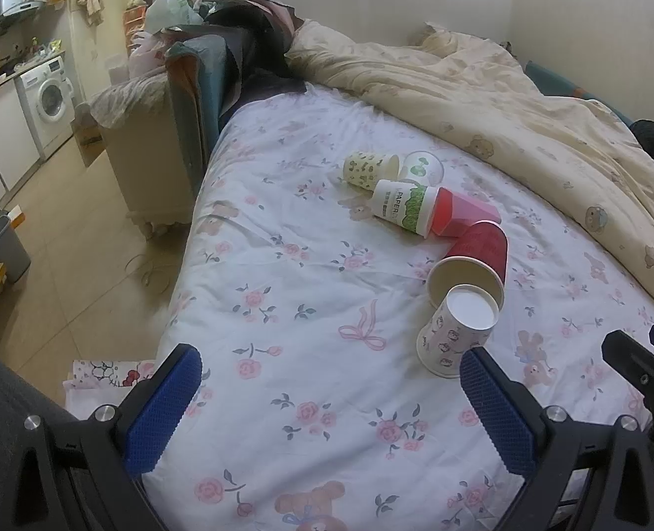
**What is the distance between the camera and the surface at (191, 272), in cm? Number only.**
32.2

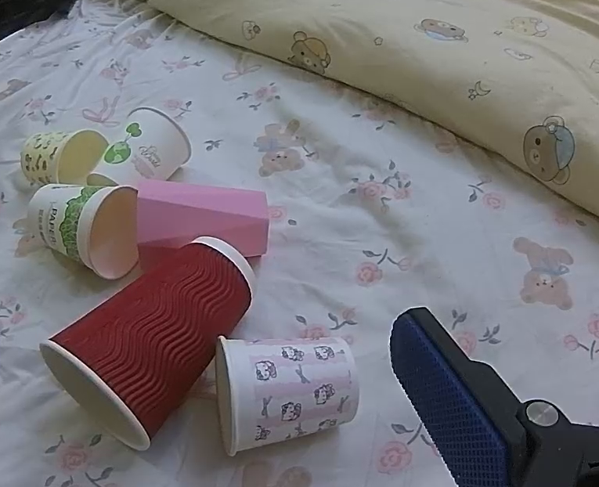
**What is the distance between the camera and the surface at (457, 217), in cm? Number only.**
38.1

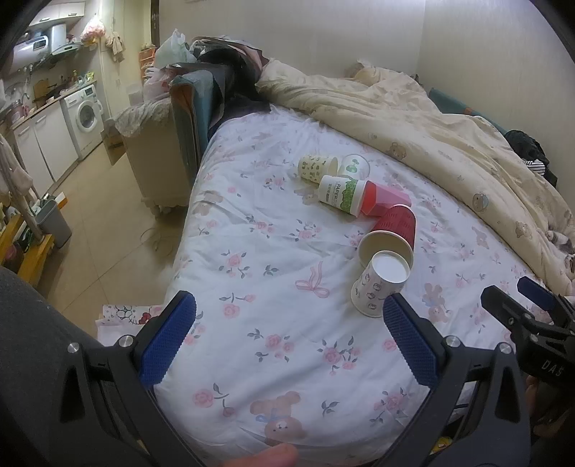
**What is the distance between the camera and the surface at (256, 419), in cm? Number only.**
16.0

